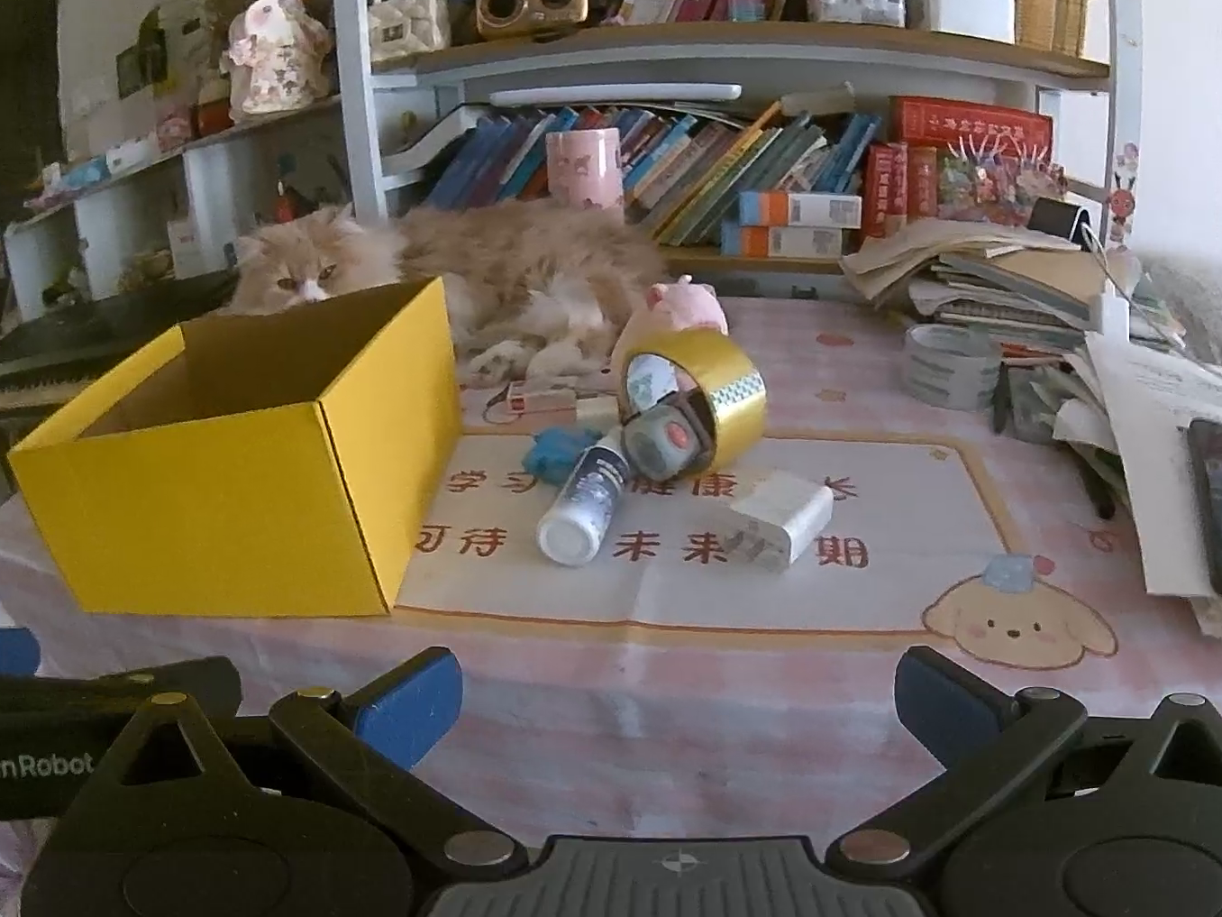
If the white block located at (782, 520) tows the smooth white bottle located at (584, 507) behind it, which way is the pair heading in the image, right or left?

right

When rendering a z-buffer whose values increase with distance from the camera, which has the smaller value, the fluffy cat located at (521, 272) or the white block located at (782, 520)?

the white block

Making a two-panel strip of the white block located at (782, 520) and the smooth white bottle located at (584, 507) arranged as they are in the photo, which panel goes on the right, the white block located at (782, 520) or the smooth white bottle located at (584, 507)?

the white block

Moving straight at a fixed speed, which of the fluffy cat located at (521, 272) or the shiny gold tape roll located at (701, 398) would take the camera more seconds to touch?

the fluffy cat

